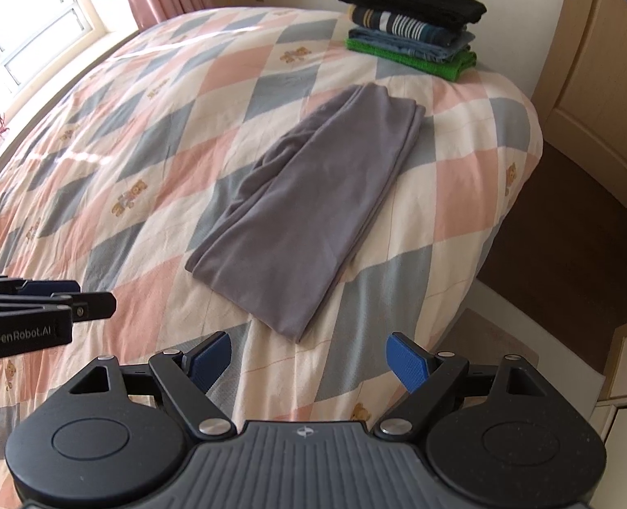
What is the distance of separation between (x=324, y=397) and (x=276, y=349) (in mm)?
76

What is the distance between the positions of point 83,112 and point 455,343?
139.4 centimetres

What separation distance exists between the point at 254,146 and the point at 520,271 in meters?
0.957

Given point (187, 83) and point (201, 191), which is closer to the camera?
point (201, 191)

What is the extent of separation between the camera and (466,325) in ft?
2.718

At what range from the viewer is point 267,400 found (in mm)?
305

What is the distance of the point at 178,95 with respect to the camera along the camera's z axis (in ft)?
1.856

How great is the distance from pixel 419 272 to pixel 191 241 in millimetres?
307

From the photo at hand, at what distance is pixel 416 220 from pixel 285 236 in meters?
0.169

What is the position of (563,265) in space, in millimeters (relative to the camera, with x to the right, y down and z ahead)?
(971, 27, 897)

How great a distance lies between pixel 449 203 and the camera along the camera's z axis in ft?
1.271

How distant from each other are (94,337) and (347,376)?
38.3 centimetres

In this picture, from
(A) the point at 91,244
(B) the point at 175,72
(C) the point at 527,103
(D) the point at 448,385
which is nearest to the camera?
(D) the point at 448,385

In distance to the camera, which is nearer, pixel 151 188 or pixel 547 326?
pixel 151 188

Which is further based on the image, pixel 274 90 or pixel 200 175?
pixel 274 90

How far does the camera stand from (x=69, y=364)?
0.356 meters

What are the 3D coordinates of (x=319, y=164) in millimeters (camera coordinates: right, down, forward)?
(8, -128, 422)

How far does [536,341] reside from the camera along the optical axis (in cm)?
77.7

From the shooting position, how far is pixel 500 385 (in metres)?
0.067

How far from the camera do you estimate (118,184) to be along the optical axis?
1.638 ft

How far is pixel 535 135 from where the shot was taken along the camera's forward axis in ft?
1.642

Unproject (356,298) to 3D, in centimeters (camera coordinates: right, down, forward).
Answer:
(5.0, 5.0, 34.7)

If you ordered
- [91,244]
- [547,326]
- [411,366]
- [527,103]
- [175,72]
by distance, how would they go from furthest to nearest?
[547,326] > [175,72] > [527,103] > [91,244] > [411,366]
